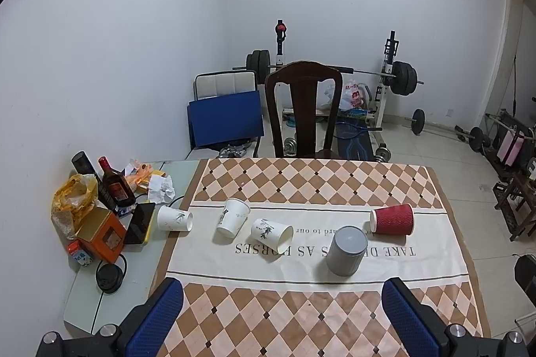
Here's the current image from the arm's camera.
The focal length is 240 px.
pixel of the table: [319, 319]
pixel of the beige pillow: not in the image
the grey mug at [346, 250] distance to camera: 46.5 cm
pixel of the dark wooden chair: [304, 107]
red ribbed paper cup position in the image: [392, 219]
